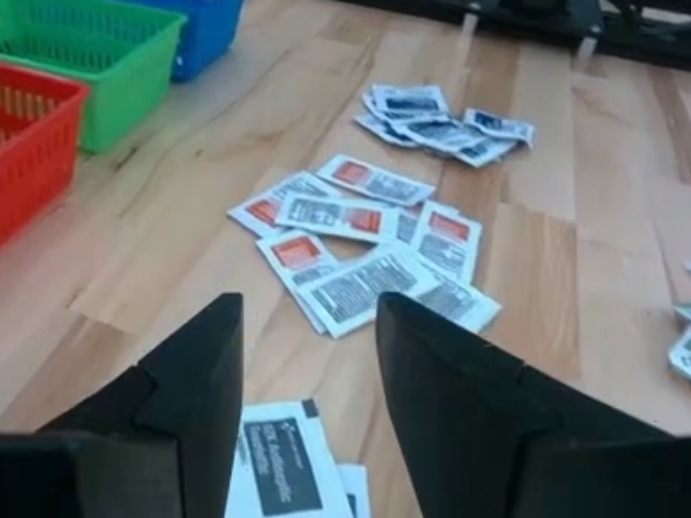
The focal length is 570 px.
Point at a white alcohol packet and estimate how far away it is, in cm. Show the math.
Pixel: (347, 172)
Edge pixels: (325, 164), (423, 199)
Apparent size = sqrt((423 - 325)**2 + (199 - 164)**2) = 104 px
Actual size ~ 6.2 cm
Distance from the camera = focal length * actual size / apparent size = 570 * 6.2 / 104 = 34.0 cm
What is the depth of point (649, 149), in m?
0.396
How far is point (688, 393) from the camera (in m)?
0.236
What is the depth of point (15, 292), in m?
0.255
